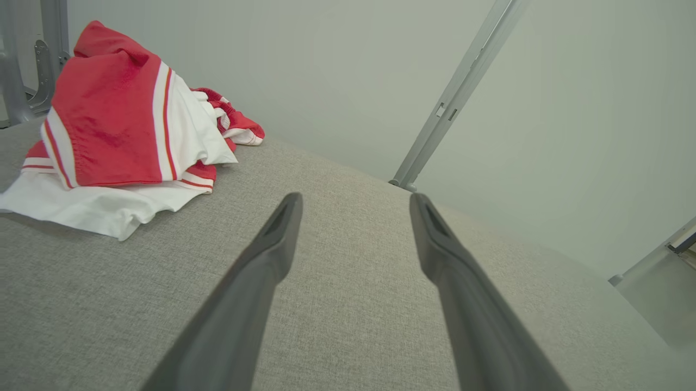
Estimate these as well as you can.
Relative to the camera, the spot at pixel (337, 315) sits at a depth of twenty-three centimetres.
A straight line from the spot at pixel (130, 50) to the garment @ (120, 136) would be nine centimetres long.
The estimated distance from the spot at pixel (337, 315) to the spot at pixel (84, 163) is twenty-four centimetres.
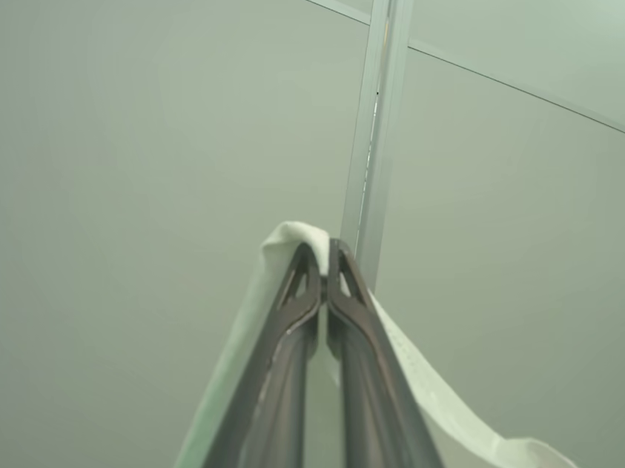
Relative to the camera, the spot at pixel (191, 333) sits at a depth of thirty-seven centimetres.
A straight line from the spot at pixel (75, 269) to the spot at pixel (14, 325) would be seven centimetres long.
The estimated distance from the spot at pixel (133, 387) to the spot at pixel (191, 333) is seven centimetres.
